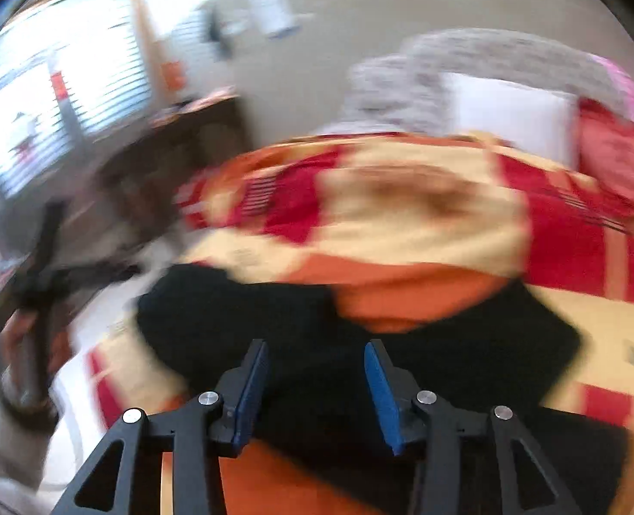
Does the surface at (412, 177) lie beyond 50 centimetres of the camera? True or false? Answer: false
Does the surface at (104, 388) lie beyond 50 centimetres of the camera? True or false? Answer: false
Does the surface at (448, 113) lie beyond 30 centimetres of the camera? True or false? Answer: true
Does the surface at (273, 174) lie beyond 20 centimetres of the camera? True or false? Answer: true
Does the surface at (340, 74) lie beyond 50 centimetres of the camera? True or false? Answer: true
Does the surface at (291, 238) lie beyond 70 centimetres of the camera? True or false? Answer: false
